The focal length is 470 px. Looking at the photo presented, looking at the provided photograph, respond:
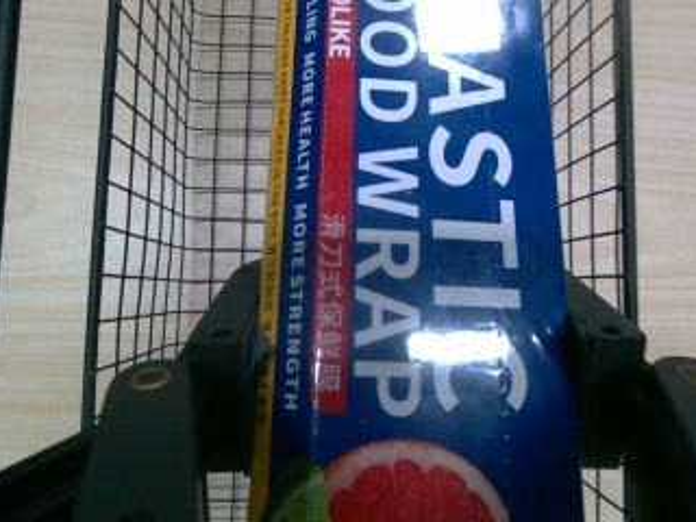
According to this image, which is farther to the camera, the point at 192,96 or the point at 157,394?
the point at 192,96

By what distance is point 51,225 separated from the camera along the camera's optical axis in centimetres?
19.9

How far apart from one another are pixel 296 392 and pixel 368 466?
1.5cm

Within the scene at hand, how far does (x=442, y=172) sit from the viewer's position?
0.262 feet

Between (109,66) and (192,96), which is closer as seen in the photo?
(109,66)

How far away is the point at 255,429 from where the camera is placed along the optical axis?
0.237 ft

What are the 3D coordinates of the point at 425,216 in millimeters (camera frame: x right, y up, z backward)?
(13, 7, -78)

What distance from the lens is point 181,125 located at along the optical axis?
0.668 ft

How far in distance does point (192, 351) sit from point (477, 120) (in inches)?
2.40

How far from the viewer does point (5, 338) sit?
195 mm

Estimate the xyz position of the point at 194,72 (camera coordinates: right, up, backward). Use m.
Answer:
(-0.067, 0.083, -0.206)

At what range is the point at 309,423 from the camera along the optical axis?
0.068 meters

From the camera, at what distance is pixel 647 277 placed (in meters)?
0.211

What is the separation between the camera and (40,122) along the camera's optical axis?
0.201 metres

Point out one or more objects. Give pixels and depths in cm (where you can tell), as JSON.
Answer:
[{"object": "wire basket", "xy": [172, 164]}, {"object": "food wrap box", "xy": [433, 270], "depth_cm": 7.5}]

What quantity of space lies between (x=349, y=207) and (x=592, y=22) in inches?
8.16

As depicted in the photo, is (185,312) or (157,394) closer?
(157,394)

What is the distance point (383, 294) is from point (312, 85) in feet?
0.128
